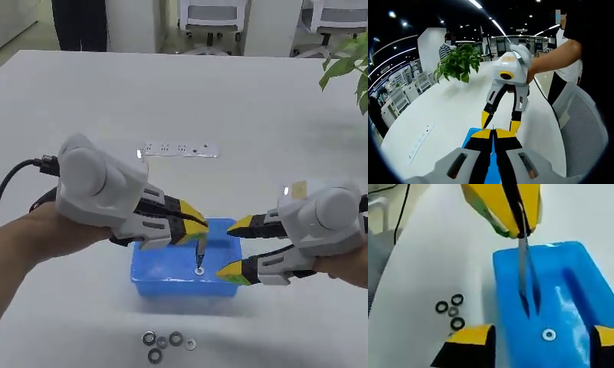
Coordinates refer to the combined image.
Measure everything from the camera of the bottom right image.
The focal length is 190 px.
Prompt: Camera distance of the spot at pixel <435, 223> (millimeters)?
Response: approximately 405 millimeters

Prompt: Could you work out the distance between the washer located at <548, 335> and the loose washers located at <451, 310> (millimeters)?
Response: approximately 129 millimeters

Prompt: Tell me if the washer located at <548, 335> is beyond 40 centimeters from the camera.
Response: nope

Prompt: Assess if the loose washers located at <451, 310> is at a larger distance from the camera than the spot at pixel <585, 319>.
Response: yep

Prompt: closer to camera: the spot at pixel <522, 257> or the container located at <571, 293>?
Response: the spot at pixel <522, 257>

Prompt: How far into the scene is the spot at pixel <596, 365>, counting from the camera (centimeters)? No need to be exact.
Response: approximately 7 centimeters

